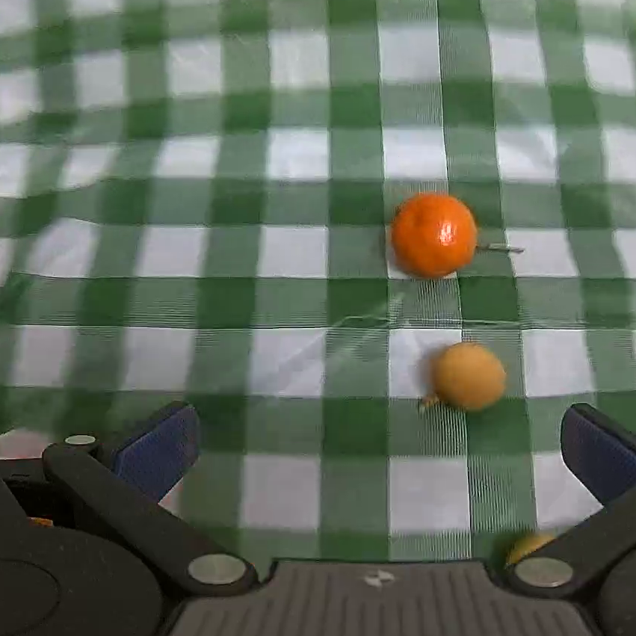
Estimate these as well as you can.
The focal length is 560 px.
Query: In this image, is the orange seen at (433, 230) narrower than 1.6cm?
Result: No
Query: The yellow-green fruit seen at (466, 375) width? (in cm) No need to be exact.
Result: Approximately 3cm
